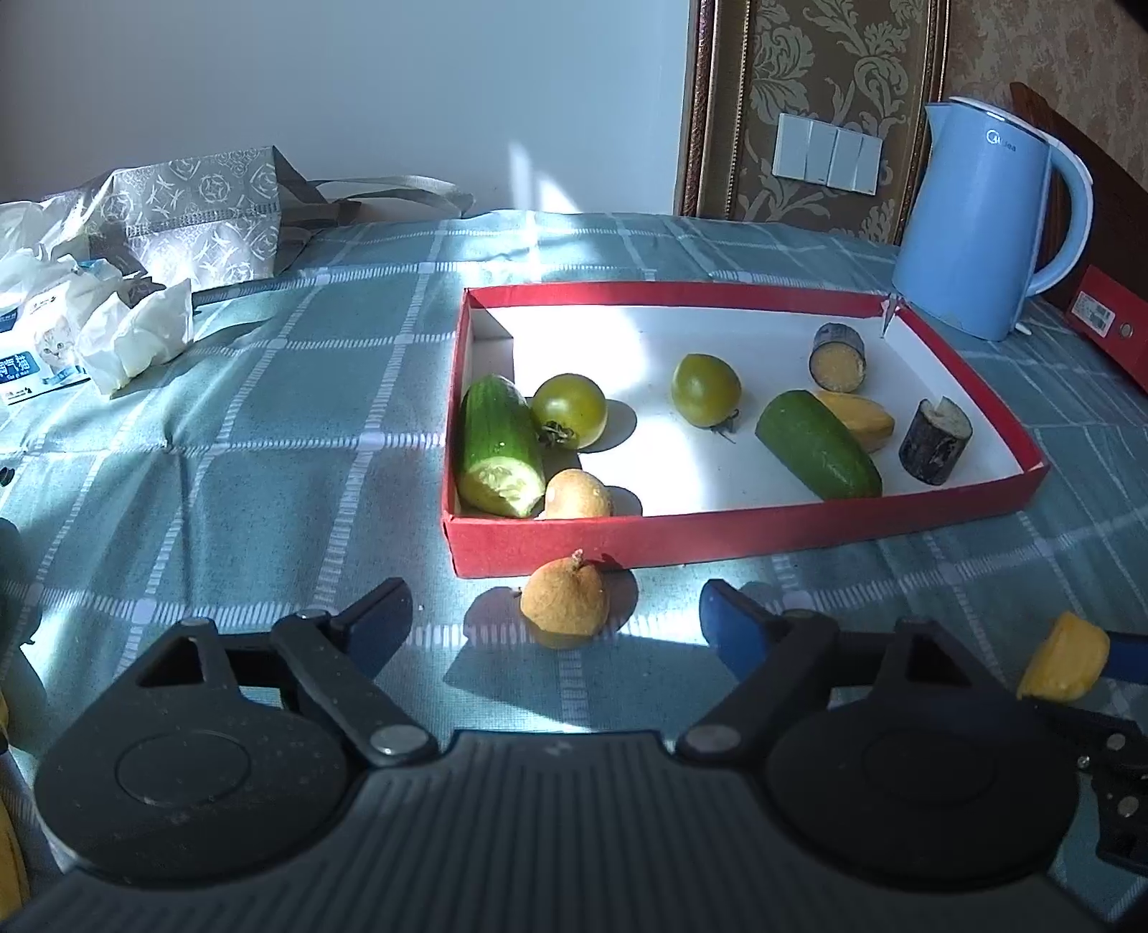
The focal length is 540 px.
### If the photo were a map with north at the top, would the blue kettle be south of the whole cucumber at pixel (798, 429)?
no

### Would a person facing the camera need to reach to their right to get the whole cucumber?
no

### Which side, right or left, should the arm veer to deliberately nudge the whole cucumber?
right

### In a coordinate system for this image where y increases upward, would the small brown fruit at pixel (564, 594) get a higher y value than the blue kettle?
no

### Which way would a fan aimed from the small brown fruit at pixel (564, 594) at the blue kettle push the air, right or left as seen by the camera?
right

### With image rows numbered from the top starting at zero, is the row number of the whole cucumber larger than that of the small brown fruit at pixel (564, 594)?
no

